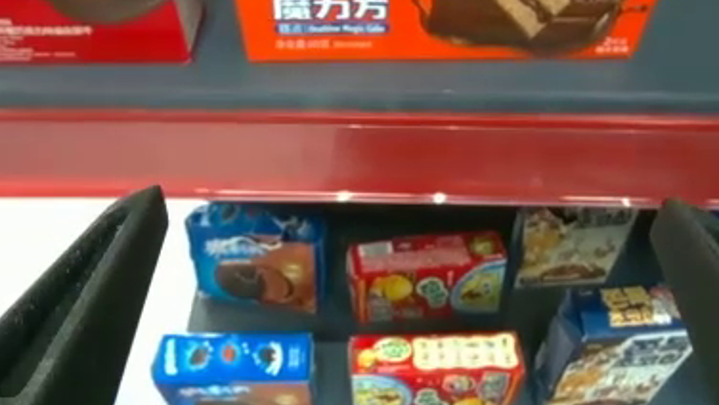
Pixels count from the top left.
Input: State how much farther from the camera pixel (383,235) is than pixel (197,136). I need it in mm. Just the number.
Output: 361
Input: Which is farther away in this picture, the shelf at (320,81) or pixel (522,348)?
Output: pixel (522,348)
Input: Estimate how far from the lens pixel (477,300) is. I need it in mm. Just the number.
Output: 614
Input: the depth at pixel (333,344), in mm? Just the number.
Output: 606
Input: What's the depth to pixel (238,310), in mm? Just the number.
Output: 632
Input: How far do you reckon the shelf at (320,81) is from pixel (238,310), in mm? Just the number.
Output: 421
